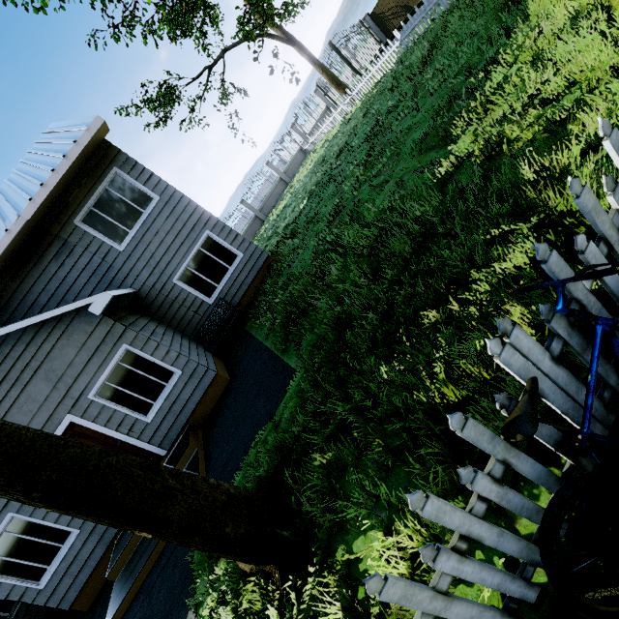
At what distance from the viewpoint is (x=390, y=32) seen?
23922 mm

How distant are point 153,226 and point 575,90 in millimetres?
9840

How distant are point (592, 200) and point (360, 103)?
1674 centimetres

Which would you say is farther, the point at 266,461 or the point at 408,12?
the point at 408,12

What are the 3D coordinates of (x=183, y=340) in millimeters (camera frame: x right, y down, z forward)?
(-3654, 910, 8961)

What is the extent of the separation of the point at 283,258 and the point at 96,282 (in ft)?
18.4

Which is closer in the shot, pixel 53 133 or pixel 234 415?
pixel 234 415

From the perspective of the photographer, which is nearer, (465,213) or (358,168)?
(465,213)

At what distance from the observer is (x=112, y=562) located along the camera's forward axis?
6.41 meters

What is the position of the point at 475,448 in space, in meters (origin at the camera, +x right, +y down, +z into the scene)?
(1.22, 1.02, 2.27)

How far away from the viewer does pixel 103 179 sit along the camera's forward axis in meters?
8.94

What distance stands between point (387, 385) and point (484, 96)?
459 centimetres

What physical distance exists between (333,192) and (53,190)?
7680 mm

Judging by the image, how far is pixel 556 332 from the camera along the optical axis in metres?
1.53

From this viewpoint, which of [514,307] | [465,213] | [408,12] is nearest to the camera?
[514,307]

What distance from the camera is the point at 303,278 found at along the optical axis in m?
7.30

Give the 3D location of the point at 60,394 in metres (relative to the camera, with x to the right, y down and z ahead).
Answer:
(-5.22, 1.77, 6.49)

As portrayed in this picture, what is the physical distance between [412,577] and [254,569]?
177cm

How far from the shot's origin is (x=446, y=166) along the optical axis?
175 inches

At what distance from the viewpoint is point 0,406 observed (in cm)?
616

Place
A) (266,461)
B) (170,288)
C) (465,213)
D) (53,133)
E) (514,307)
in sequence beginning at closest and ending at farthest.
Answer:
(514,307) → (465,213) → (266,461) → (170,288) → (53,133)

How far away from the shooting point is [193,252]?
9992 mm

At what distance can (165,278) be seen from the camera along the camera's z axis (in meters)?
9.74
